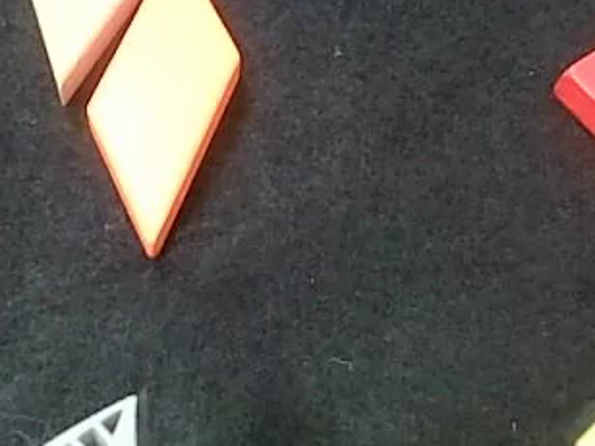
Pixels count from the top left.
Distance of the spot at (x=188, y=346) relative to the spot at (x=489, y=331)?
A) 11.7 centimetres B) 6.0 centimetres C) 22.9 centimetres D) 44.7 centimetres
B)
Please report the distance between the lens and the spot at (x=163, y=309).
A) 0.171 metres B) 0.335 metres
A)
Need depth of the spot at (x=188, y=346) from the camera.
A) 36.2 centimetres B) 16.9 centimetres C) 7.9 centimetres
B)
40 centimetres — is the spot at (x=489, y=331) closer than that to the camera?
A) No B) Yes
B)
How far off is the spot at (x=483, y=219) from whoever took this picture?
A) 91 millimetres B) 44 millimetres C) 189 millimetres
C)
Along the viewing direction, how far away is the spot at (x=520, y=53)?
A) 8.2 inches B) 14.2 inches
A)
